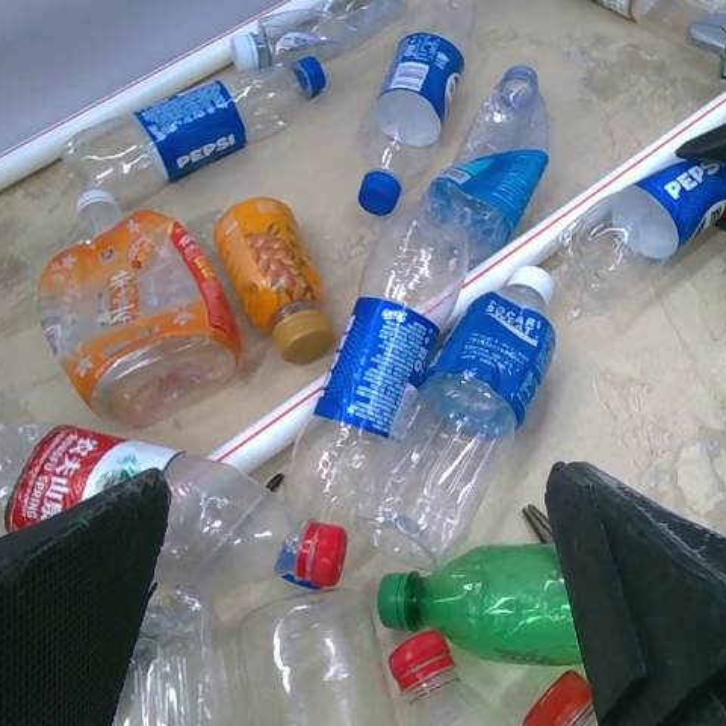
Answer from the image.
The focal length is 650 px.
In a re-render with exponential distance fog, which would show weaker contrast, the green bottle at column 493, row 598 or the blue cap at column 381, row 188?
The blue cap
Sweeping a ruler's edge top-to-bottom across the picture, which object does it meet first, the green bottle at column 493, row 598 or the blue cap at column 381, row 188?
The blue cap
Suppose the green bottle at column 493, row 598 stays put and the blue cap at column 381, row 188 is blown toward it. Would the blue cap at column 381, row 188 drift to the right in the photo?
Yes
By the rule that equal-sized things look smaller with distance, which of two equal-sized objects at these positions would seem smallest, the blue cap at column 381, row 188 or the green bottle at column 493, row 598?
The blue cap
